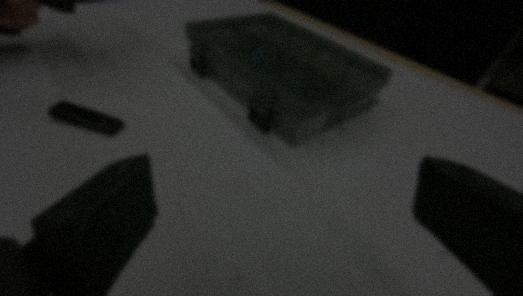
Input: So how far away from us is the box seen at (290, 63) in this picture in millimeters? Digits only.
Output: 285
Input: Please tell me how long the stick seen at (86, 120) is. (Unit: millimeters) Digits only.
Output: 63
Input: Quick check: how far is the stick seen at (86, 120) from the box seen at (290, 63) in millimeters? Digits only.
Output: 199
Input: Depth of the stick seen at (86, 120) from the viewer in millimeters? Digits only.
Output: 222
